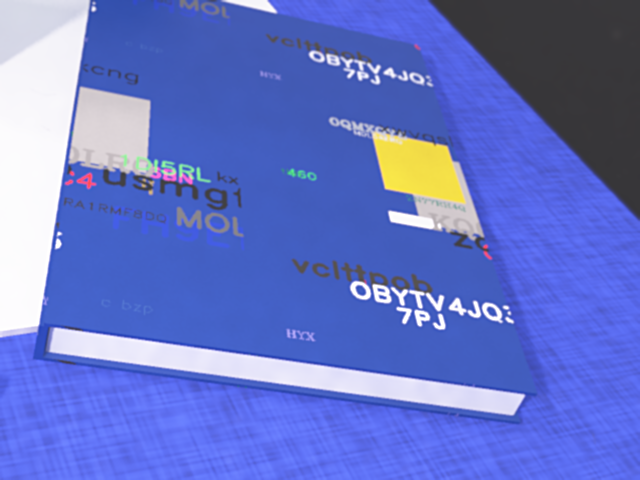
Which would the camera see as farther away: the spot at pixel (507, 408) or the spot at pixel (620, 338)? spot at pixel (620, 338)
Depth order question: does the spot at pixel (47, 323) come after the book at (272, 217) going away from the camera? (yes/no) No
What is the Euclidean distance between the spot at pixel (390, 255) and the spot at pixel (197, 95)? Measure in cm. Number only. 8.1
